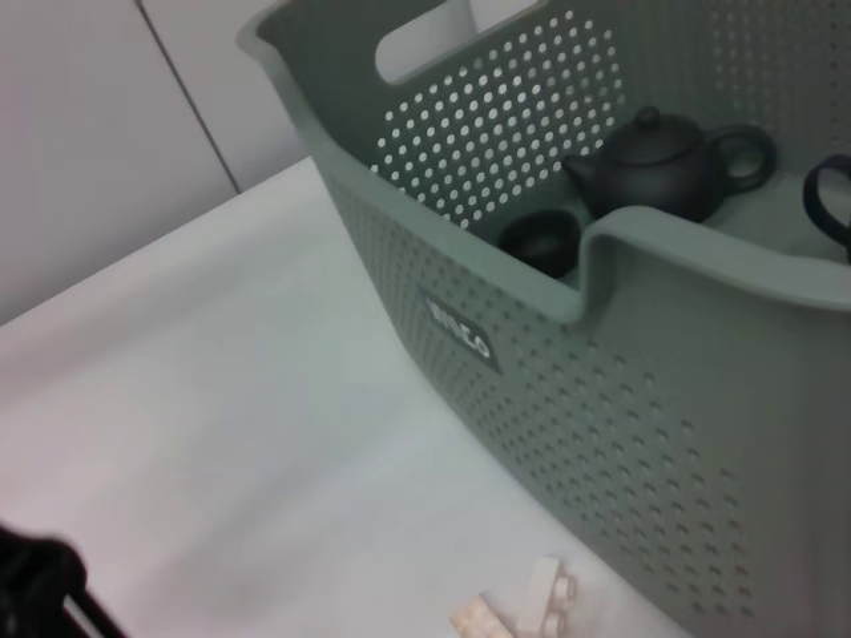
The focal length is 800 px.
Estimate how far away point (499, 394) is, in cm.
29.3
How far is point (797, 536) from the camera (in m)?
0.179
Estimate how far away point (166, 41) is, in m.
0.675
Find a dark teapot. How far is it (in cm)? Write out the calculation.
Pixel: (660, 162)
Edges: (564, 160), (775, 168)
Size in the image = √((775 - 564)² + (168 - 160)²) = 211 px
Actual size ≈ 12.3 cm
Distance from the camera = focal length × actual size / size in the image = 800 × 12.3 / 211 = 46.6 cm
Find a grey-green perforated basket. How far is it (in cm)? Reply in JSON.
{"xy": [660, 392], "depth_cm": 19.0}
